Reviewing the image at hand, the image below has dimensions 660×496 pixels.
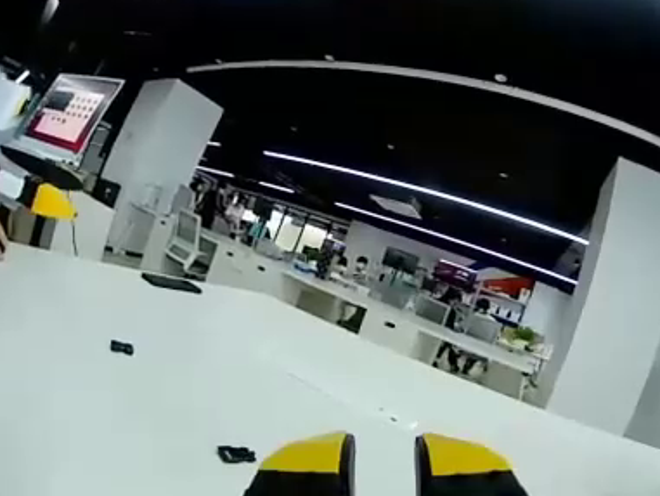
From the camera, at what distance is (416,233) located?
4.700 meters

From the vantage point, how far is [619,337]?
210.1 centimetres

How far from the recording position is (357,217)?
15.936 feet

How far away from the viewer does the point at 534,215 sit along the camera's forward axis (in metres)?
4.332

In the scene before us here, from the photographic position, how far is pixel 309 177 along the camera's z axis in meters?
5.124

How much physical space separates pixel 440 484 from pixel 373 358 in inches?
37.14

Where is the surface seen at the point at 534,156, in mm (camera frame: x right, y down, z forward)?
(2217, -1060, 3500)

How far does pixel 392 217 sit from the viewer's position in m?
4.763

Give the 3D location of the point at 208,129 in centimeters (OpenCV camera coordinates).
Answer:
(-184.7, -177.3, 506.1)

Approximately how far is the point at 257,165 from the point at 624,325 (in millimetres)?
4989

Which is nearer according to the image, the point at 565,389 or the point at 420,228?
the point at 565,389

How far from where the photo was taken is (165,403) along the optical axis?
317 mm

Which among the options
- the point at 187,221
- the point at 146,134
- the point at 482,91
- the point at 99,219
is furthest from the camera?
the point at 146,134

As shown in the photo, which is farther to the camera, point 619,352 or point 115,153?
point 115,153

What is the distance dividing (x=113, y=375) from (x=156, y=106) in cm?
523.3

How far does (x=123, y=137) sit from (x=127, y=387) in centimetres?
550.7

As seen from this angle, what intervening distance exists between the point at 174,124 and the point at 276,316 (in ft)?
15.022

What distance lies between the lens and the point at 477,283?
14.446ft

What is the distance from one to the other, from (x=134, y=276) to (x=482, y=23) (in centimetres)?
285.7

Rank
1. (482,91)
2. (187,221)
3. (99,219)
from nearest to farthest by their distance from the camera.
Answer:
(99,219), (482,91), (187,221)

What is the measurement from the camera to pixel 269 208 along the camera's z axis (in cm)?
485.4

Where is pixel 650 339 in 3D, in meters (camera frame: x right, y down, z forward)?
(2.498, 0.683, 1.979)

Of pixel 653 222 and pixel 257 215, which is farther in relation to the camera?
pixel 257 215
